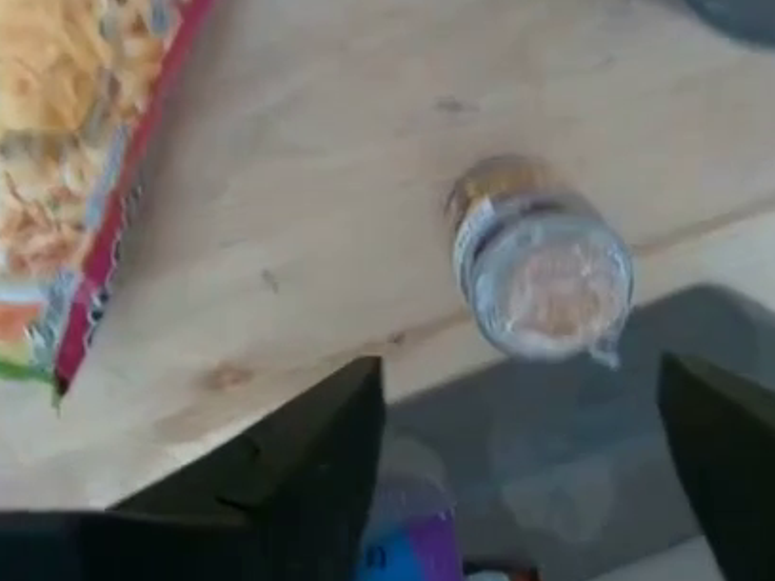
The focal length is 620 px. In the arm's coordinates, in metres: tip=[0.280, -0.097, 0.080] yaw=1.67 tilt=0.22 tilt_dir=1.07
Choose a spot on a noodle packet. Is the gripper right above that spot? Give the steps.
Noodle packet: at (0, 126)
Spot straight below the gripper: (479, 286)
Gap right in the image ≈ -0.092 m
Gap up in the image ≈ 0.037 m
Image right, in the arm's axes = (cos(yaw), sin(yaw)) = (cos(1.67), sin(1.67)) = (-0.099, 0.995)
Image up, in the arm's axes = (-sin(yaw), cos(yaw)) = (-0.995, -0.099)
Move = gap right × image right + gap up × image up = -0.092 × (-0.099, 0.995) + 0.037 × (-0.995, -0.099) = (-0.028, -0.095) m
New position = tip + move = (0.280, -0.097) + (-0.028, -0.095) = (0.252, -0.192) m
Distance to move = √((-0.028)² + (-0.095)²) = 0.099 m
Lined up (within 0.02 m)? 0.099 ≥ 0.02, so no
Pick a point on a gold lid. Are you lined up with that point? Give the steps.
Gold lid: at (541, 269)
Spot straight below the gripper: (479, 286)
Gap right in the image ≈ 0.014 m
Gap up in the image ≈ 0.005 m
Image right, in the arm's axes = (cos(yaw), sin(yaw)) = (cos(1.67), sin(1.67)) = (-0.099, 0.995)
Image up, in the arm's axes = (-sin(yaw), cos(yaw)) = (-0.995, -0.099)
Move = gap right × image right + gap up × image up = 0.014 × (-0.099, 0.995) + 0.005 × (-0.995, -0.099) = (-0.006, 0.013) m
New position = tip + move = (0.280, -0.097) + (-0.006, 0.013) = (0.274, -0.084) m
Distance to move = √((-0.006)² + 0.013²) = 0.014 m
Lined up (within 0.02 m)? 0.014 < 0.02, so yes
